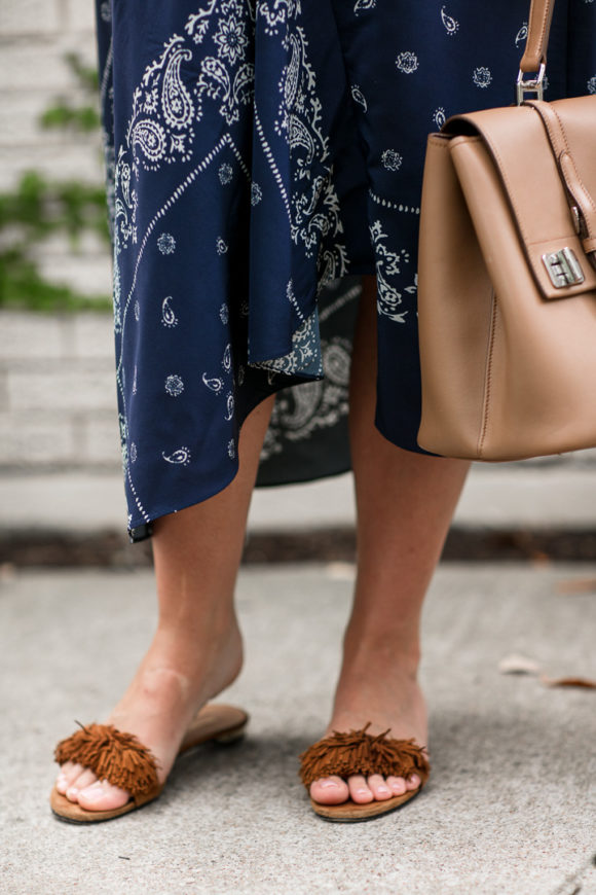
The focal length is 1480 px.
- Tell me how long the sandal strap near (363, 756) is, end to end. Roughly is fine. Tell me briefly.
- I'd guess 0.1 m.
- Where along the depth axis is the leather sandal sole near (195, 736), counting from the camera? Roughly is fine. Tell me briefly.
- I'd estimate 1.3 m.
